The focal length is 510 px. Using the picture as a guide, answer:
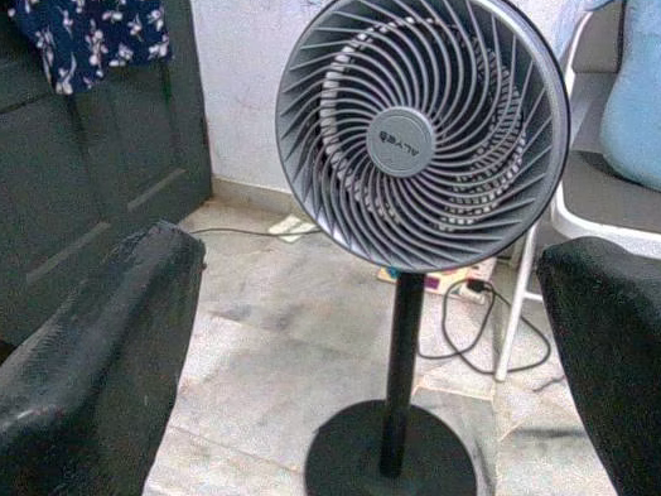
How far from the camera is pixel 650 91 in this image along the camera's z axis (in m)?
0.895

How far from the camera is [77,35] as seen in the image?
869 millimetres

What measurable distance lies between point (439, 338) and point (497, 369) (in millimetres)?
134

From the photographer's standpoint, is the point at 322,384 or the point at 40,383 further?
the point at 322,384

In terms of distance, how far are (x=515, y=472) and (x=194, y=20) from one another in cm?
121.5

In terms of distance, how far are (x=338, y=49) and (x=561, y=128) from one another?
18.8cm

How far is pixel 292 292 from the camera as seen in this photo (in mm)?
1207

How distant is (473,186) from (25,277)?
93.0cm

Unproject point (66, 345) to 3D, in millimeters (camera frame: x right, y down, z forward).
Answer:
(-32, 12, 62)

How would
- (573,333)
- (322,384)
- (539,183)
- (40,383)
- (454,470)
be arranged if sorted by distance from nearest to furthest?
(40,383) → (573,333) → (539,183) → (454,470) → (322,384)

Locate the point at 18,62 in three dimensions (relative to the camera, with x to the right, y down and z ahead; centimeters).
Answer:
(-54.9, -32.6, 89.5)

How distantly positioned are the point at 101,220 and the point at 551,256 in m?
1.194

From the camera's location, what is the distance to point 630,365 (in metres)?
0.073

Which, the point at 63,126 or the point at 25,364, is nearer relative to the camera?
the point at 25,364

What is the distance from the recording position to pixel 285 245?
1.345m

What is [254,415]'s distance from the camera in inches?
37.61

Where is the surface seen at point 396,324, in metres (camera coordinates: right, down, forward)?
(0.087, 0.100, 0.678)

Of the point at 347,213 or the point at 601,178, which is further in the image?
the point at 601,178

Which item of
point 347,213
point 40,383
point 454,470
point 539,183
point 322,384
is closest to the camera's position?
point 40,383

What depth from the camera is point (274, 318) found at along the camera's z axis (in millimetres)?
1142

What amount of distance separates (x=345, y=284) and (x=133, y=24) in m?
0.719

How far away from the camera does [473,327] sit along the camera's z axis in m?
1.107

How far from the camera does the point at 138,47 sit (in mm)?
1051
